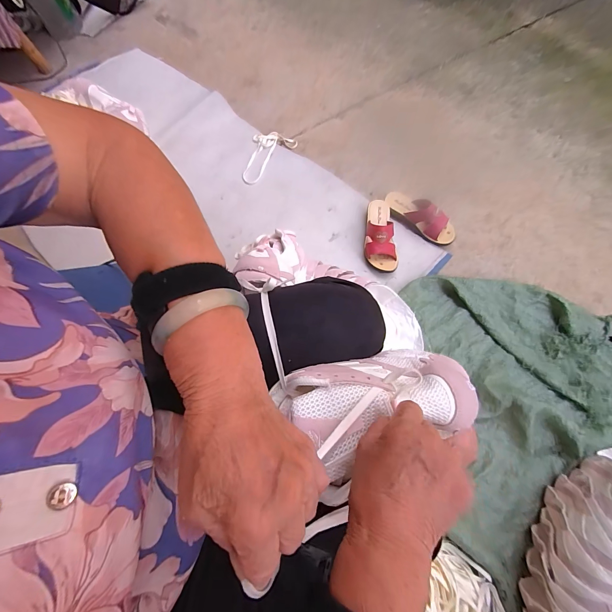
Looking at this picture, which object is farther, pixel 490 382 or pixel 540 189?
pixel 540 189

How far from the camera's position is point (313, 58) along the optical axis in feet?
3.894

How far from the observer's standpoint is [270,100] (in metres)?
1.126

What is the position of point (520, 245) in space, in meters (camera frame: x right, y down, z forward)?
(0.615, -0.172, 0.860)

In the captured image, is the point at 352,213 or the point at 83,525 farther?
the point at 352,213

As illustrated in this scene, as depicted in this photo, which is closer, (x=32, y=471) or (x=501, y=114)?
(x=32, y=471)

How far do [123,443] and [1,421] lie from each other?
0.064 meters

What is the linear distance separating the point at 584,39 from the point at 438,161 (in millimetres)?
867

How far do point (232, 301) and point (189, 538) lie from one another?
21.0 cm

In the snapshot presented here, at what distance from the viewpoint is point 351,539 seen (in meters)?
0.196

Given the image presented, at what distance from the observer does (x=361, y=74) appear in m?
1.235

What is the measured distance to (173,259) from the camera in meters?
0.192

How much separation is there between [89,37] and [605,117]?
2.088 m

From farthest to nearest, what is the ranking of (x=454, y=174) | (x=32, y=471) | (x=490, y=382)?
1. (x=454, y=174)
2. (x=490, y=382)
3. (x=32, y=471)

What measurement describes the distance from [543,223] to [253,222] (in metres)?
0.854

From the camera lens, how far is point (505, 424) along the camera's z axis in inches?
26.39

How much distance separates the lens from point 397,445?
212mm

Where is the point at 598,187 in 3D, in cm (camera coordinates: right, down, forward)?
(86.9, -35.4, 89.4)

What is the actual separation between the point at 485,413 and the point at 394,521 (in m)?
0.613

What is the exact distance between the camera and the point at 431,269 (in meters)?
0.847

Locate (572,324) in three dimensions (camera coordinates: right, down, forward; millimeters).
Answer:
(630, 43, 709)

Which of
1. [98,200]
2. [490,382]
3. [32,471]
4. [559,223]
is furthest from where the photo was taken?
[559,223]

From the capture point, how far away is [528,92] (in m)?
1.121
